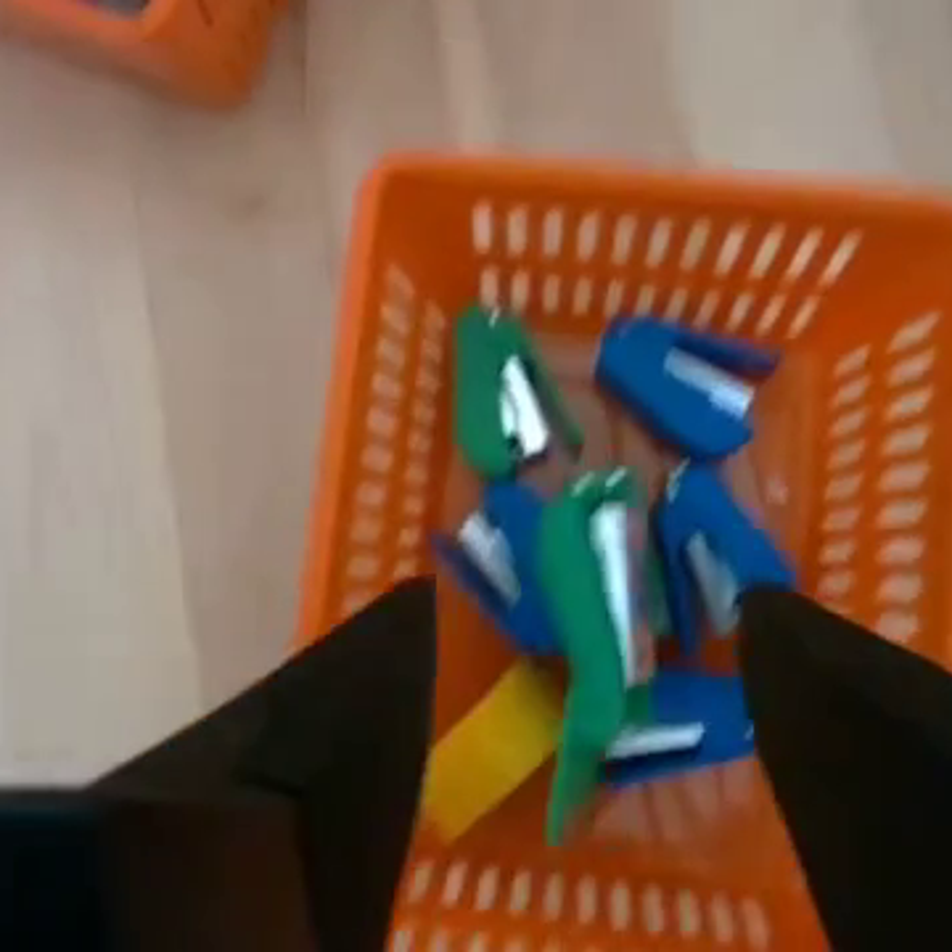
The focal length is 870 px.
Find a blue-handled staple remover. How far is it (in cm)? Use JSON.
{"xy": [670, 368], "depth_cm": 18.6}
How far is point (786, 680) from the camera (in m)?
0.090
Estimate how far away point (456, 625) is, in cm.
19.6
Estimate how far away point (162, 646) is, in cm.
20.2
